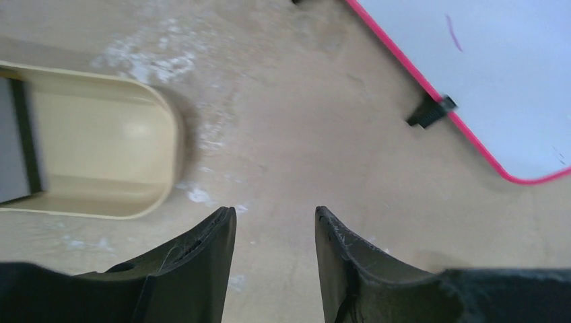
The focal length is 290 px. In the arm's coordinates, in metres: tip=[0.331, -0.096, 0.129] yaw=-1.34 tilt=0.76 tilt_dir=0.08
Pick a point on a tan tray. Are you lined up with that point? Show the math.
Tan tray: at (110, 127)
Going straight down, the gripper lands at: (261, 180)
Gap right in the image: about -0.126 m
Gap up in the image: about 0.047 m
Image right, in the arm's axes = (cos(yaw), sin(yaw)) = (cos(-1.34), sin(-1.34)) = (0.229, -0.973)
Image up, in the arm's axes = (-sin(yaw), cos(yaw)) = (0.973, 0.229)
Move = gap right * image right + gap up * image up = -0.126 * (0.229, -0.973) + 0.047 * (0.973, 0.229) = (0.017, 0.133) m
Goal = tip + move = (0.331, -0.096) + (0.017, 0.133) = (0.348, 0.037) m
Length of the move = sqrt(0.017^2 + 0.133^2) = 0.134 m
Lined up (within 0.02 m)? 0.134 >= 0.02, so no
